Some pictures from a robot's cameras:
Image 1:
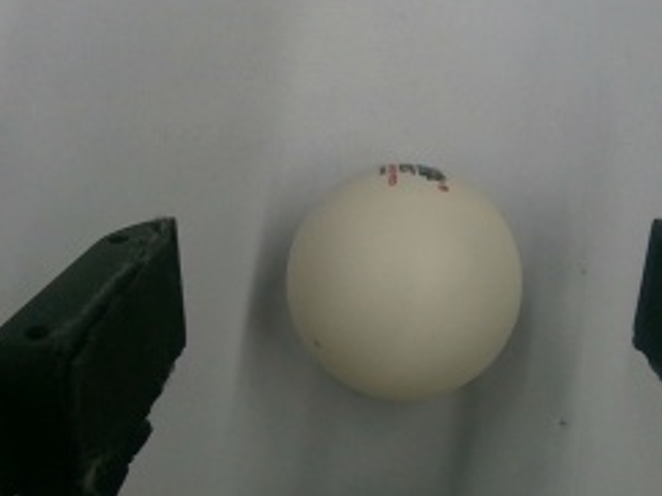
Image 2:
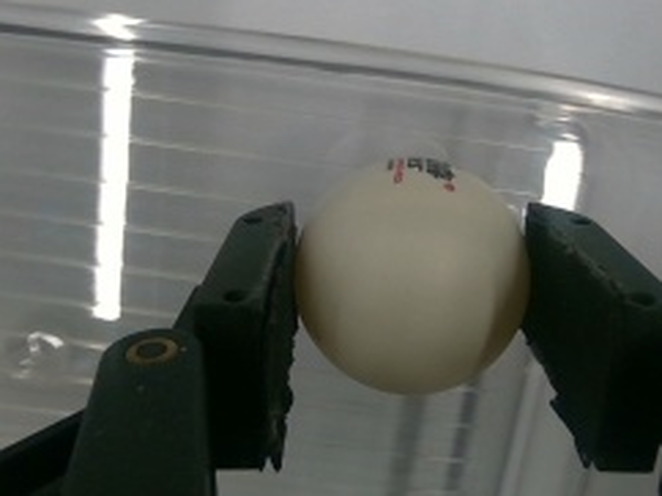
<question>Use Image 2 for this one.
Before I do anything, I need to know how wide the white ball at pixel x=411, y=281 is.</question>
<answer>32 millimeters</answer>
